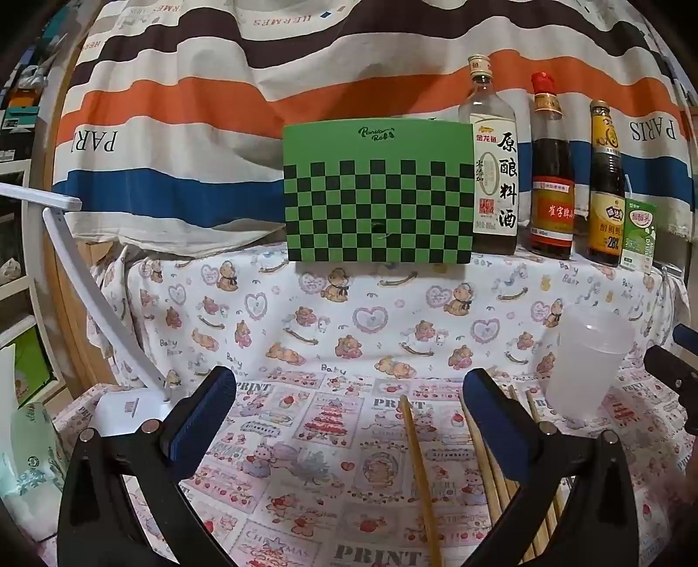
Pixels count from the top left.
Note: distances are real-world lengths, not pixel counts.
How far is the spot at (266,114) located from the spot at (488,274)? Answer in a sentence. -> The actual distance between the spot at (266,114) and the spot at (488,274) is close to 31.4cm.
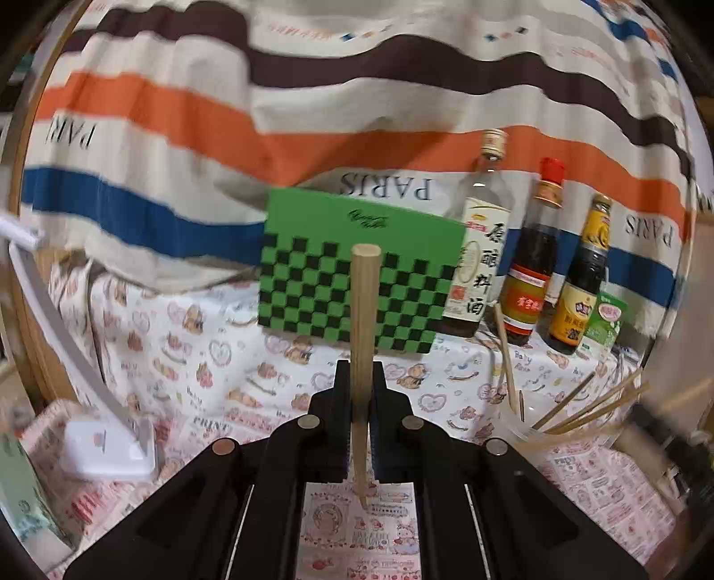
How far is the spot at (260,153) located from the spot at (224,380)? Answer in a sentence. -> The actual distance between the spot at (260,153) and the spot at (224,380) is close to 26.6cm.
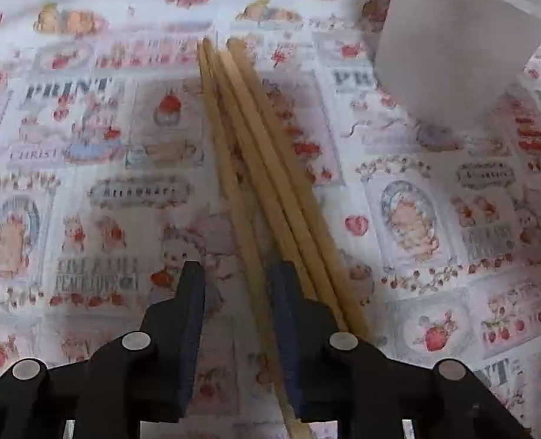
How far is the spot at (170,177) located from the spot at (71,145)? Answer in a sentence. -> The actual distance between the spot at (170,177) and the spot at (71,145) is close to 5.4cm.
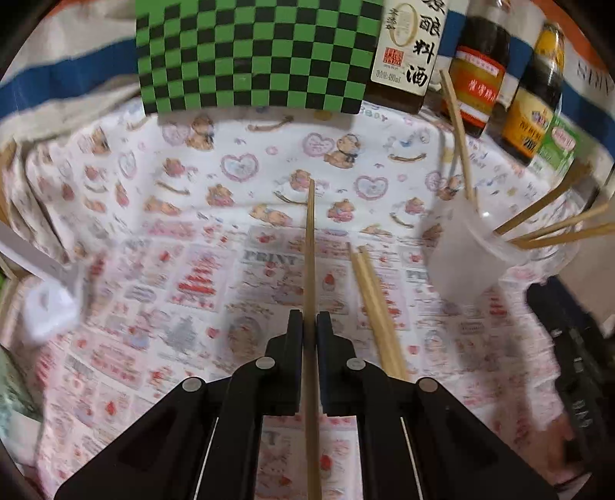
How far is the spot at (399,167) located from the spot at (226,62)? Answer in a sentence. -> The actual distance between the spot at (399,167) and the spot at (226,62) is close to 18.1cm.
